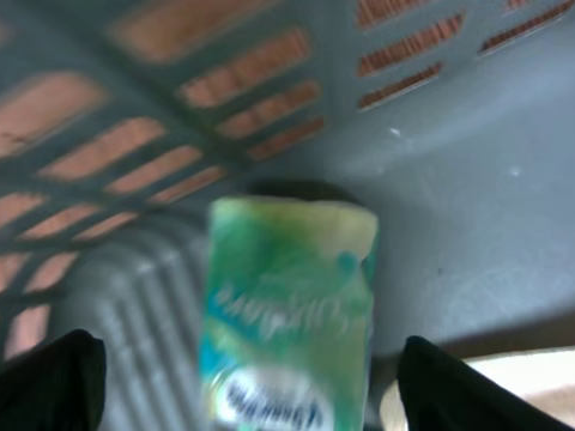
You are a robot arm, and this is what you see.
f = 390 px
- how far forward must the claw go to be level with the teal plastic packet at (290, 299)
Answer in mm. Leave out the unit.
= 25
- What lateral correction lines the TCP up with the teal plastic packet at (290, 299)? Answer in mm. Leave out the unit. Count right as positive.
= 14
